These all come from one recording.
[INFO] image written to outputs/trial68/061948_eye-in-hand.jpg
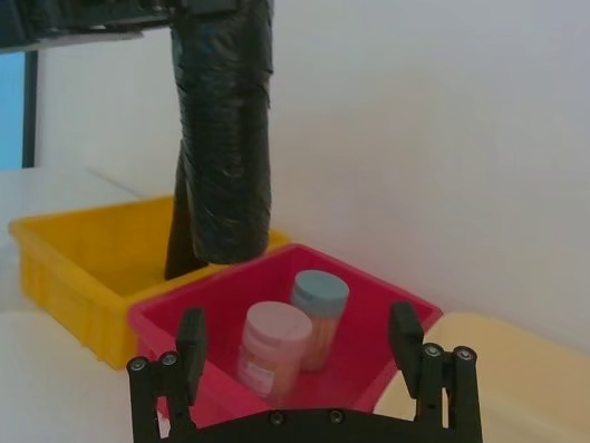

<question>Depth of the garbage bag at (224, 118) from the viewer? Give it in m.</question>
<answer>0.195 m.</answer>
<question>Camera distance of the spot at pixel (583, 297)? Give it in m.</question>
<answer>0.421 m.</answer>
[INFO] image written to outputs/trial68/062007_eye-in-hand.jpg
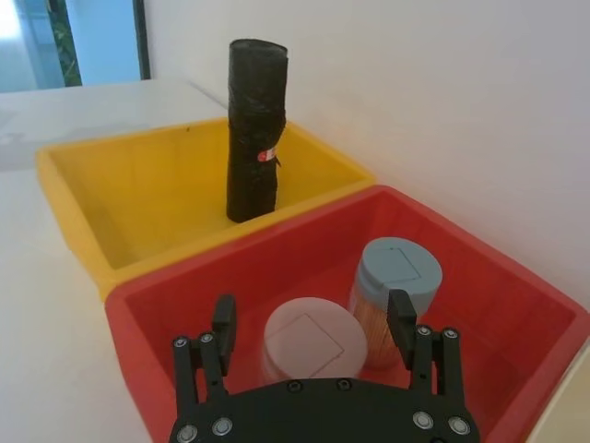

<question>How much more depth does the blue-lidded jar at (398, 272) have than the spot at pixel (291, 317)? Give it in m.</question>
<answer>0.037 m.</answer>
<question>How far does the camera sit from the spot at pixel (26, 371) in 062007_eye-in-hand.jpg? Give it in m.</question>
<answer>0.225 m.</answer>
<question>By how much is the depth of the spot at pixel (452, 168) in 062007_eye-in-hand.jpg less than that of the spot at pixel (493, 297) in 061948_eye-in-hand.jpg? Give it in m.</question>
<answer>0.129 m.</answer>
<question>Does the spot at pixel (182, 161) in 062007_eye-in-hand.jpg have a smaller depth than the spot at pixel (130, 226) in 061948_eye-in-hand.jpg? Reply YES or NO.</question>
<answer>YES.</answer>
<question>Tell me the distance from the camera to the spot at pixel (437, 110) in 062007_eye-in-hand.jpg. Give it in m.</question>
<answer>0.329 m.</answer>
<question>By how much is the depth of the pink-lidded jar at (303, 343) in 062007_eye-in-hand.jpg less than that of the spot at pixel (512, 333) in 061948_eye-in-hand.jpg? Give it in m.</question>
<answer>0.243 m.</answer>
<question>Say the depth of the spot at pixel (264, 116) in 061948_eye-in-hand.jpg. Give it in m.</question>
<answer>0.206 m.</answer>
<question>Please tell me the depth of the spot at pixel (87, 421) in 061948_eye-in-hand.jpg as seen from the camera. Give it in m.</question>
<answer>0.304 m.</answer>
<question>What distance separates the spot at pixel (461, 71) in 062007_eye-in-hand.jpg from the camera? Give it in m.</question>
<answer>0.303 m.</answer>
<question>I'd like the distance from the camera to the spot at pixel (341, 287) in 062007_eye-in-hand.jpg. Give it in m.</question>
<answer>0.309 m.</answer>
